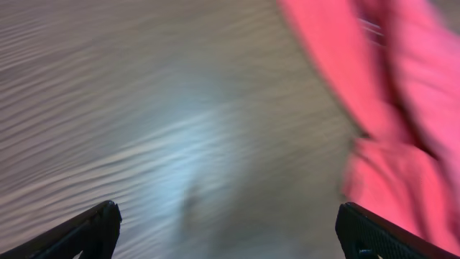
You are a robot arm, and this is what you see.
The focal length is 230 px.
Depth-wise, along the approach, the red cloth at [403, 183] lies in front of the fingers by 11.2 centimetres.
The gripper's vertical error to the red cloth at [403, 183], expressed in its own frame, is 7.0 centimetres down.
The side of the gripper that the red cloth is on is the right.
